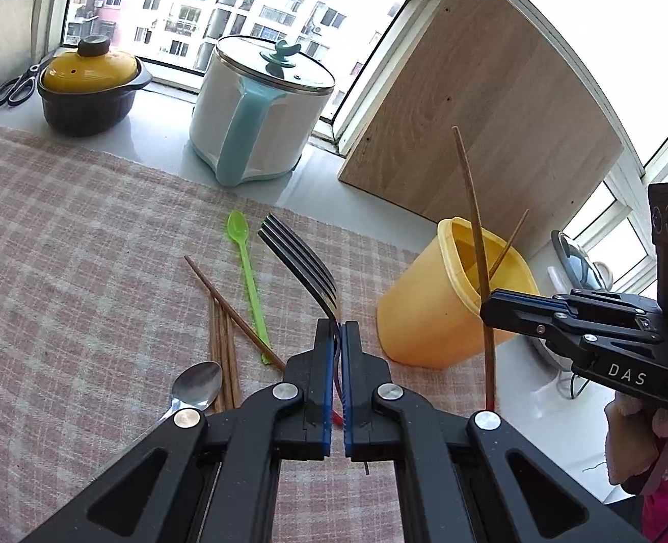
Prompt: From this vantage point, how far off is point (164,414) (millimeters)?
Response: 202 millimeters.

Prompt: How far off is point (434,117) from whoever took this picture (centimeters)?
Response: Roughly 42.6 centimeters from the viewpoint.

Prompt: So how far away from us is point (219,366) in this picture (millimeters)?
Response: Looks like 235 millimeters.

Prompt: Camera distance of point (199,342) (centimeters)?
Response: 25.2 centimeters from the camera.

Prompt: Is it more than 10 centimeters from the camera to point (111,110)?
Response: yes

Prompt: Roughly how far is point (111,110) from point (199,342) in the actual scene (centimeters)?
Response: My estimate is 32.2 centimeters.

